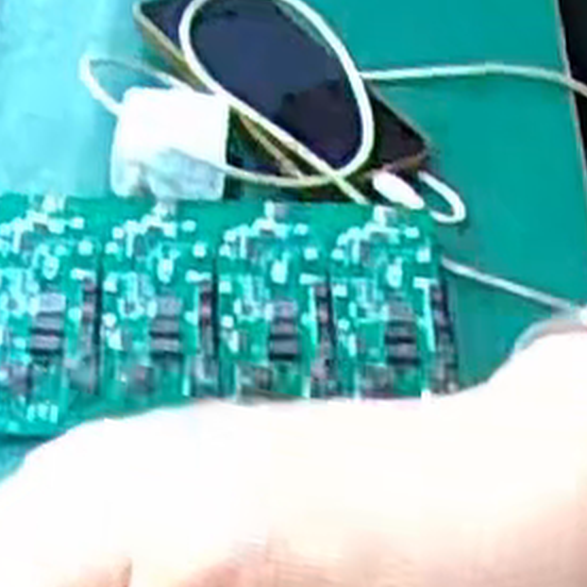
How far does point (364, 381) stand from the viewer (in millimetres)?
619

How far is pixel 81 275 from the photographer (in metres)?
0.626

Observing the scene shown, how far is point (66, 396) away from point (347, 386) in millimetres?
112

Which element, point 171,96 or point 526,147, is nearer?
point 171,96

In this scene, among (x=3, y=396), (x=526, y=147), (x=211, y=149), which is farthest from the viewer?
(x=526, y=147)

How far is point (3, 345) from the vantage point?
60.1cm

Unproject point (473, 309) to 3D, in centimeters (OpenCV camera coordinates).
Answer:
(7.5, 0.7, 64.8)

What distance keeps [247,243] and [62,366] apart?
0.326ft

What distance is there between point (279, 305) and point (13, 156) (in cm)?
13.8

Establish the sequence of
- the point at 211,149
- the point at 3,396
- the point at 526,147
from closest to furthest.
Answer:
1. the point at 3,396
2. the point at 211,149
3. the point at 526,147

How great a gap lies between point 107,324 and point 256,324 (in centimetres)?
6.1

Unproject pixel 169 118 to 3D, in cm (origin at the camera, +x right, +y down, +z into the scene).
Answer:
(-5.5, -7.8, 67.3)

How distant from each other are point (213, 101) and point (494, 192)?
0.192 meters

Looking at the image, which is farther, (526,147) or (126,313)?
(526,147)

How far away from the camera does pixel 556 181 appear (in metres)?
0.807

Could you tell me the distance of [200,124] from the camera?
67.1cm

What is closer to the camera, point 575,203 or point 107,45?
point 107,45

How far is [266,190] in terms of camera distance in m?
0.665

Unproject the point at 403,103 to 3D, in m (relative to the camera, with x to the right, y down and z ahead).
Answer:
(0.055, -0.096, 0.771)

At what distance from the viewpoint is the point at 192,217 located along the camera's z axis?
2.132ft

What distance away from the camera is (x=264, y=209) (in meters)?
0.659

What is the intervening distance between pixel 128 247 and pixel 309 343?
86 mm

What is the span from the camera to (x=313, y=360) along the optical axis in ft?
2.029
